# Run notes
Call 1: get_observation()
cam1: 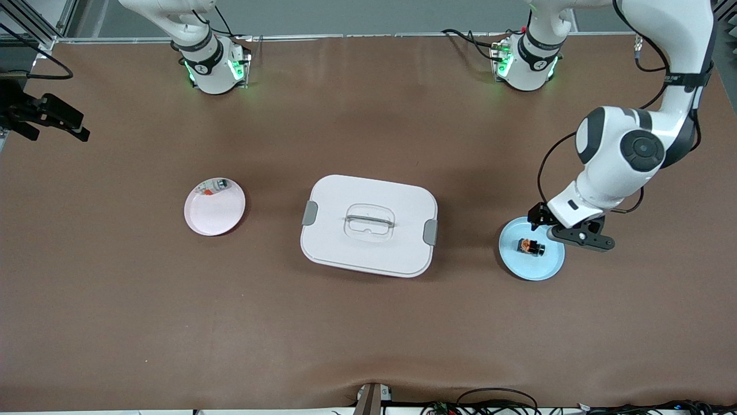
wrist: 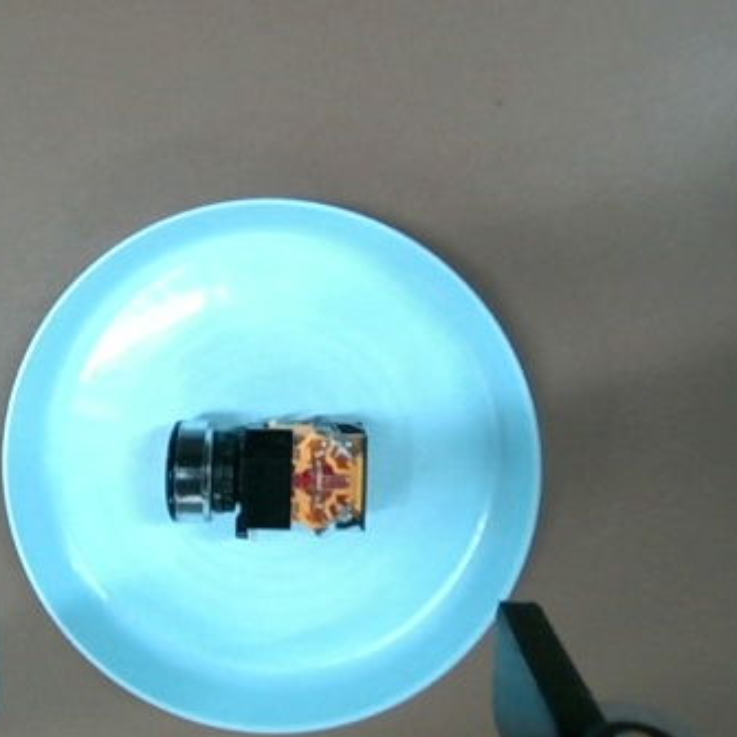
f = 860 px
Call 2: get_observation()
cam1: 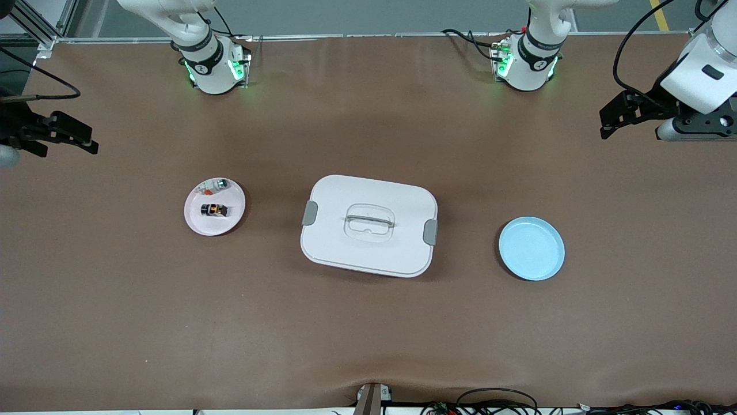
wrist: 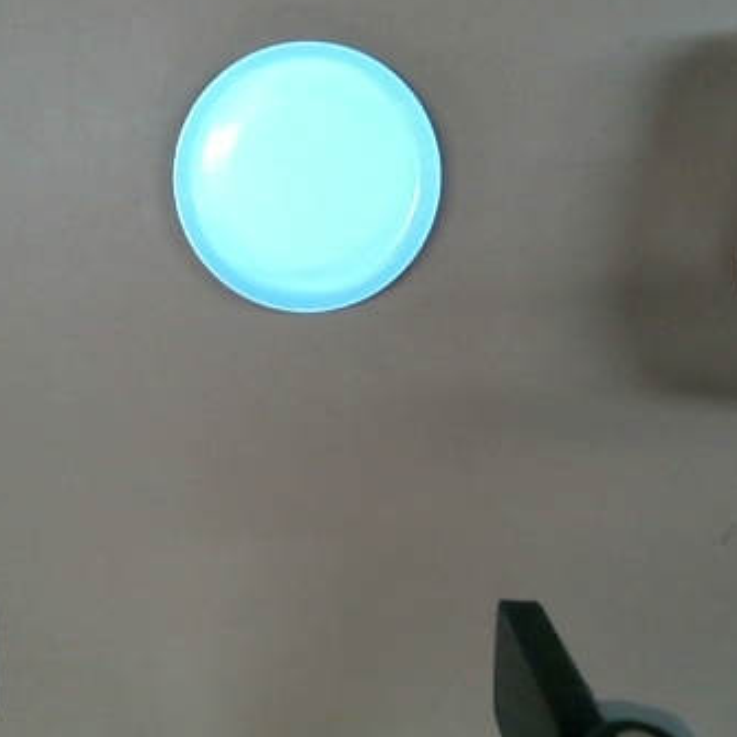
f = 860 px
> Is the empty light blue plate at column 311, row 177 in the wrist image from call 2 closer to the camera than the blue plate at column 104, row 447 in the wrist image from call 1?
No.
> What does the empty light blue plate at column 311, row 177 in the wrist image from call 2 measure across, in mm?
About 187 mm.
